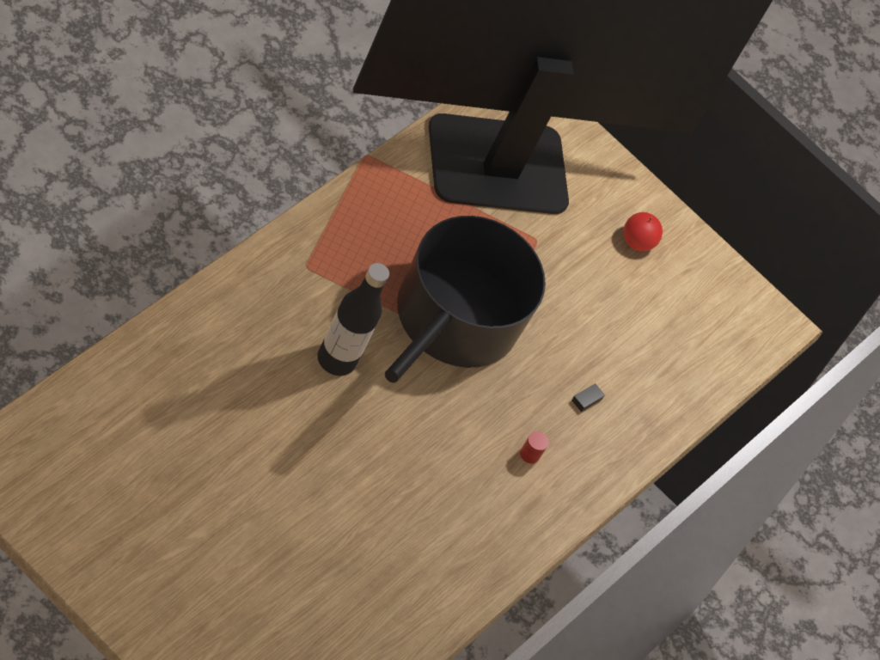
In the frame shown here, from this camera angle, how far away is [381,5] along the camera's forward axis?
5.550 metres

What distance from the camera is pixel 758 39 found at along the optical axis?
5805mm

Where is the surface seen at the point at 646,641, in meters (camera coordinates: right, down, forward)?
(0.351, 0.529, 4.667)

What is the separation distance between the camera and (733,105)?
4.444m

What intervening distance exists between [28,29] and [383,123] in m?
0.709

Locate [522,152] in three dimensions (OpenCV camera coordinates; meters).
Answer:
(0.127, -0.275, 4.255)

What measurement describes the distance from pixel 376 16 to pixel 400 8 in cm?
156.2

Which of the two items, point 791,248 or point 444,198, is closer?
point 444,198

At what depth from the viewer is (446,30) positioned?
4030mm

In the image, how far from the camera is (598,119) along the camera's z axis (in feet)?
13.918

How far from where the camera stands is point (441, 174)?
168.27 inches

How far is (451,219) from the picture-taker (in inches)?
161.31

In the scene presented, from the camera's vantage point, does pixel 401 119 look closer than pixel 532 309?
No

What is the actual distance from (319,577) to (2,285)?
4.344 feet

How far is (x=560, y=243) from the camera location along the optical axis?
428.3 cm

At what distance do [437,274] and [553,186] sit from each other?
27.7cm

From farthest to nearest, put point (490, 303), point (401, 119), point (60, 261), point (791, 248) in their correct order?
point (401, 119) → point (60, 261) → point (791, 248) → point (490, 303)
